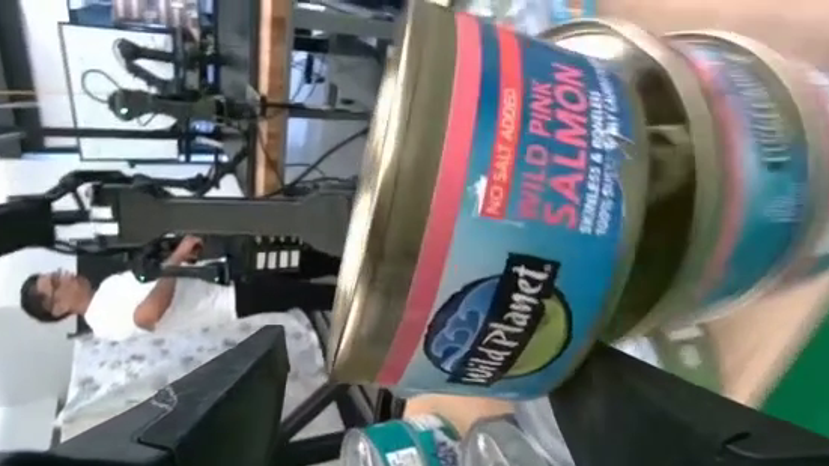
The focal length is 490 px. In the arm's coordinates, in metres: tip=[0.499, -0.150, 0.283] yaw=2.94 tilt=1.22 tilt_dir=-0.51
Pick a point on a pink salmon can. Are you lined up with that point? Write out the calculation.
Pink salmon can: at (504, 226)
Where the gripper would land if lowered straight down: (787, 316)
Offset right in the picture ≈ 0.032 m, after correcting for the viewing angle (in raw pixels, the point is left of the landing spot)
Offset up in the picture ≈ 0.028 m
Picture right, in the arm's axes = (cos(yaw), sin(yaw)) = (cos(2.94), sin(2.94)) = (-0.980, 0.200)
Picture up, in the arm's axes = (-sin(yaw), cos(yaw)) = (-0.200, -0.980)
Move = offset right × picture right + offset up × picture up = 0.032 × (-0.980, 0.200) + 0.028 × (-0.200, -0.980) = (-0.037, -0.021) m
New position = tip + move = (0.499, -0.150) + (-0.037, -0.021) = (0.462, -0.171) m
Distance to move = √((-0.037)² + (-0.021)²) = 0.043 m
Lined up (within 0.02 m)? 0.043 ≥ 0.02, so no
